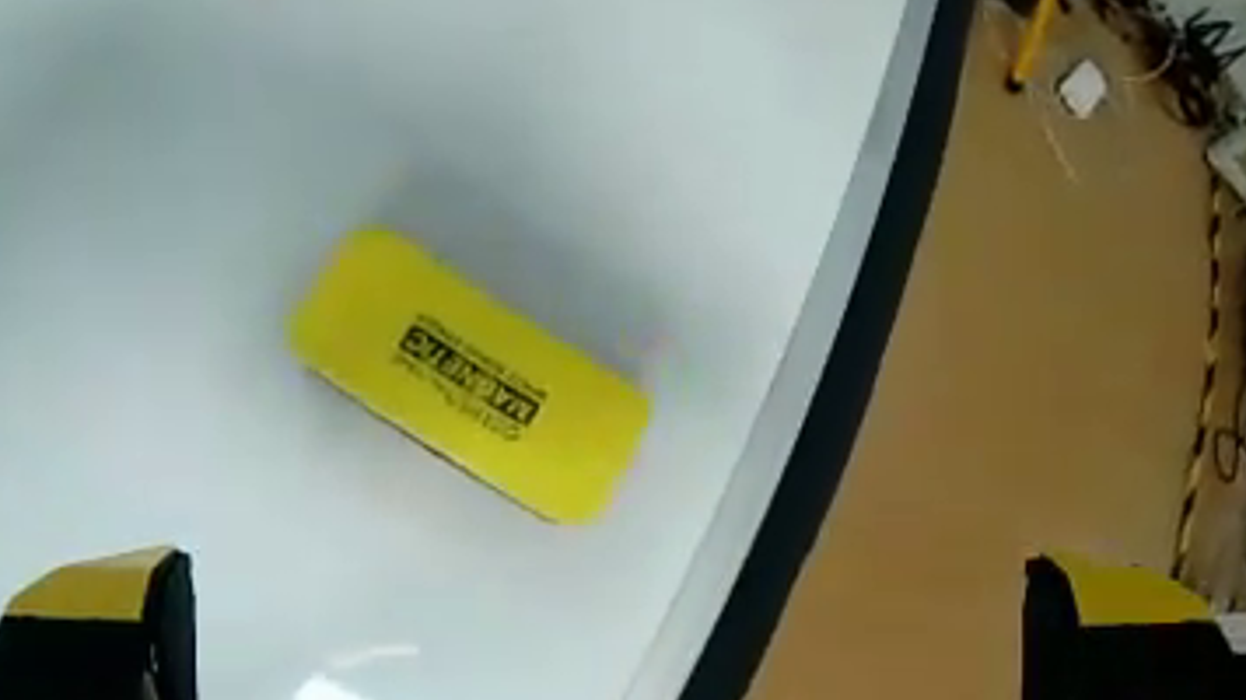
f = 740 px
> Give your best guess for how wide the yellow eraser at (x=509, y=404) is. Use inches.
Around 1.8 in across.
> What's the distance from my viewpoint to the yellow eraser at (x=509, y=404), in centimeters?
Approximately 21.5 cm.
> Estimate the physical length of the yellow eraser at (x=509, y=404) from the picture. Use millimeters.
Roughly 108 mm.
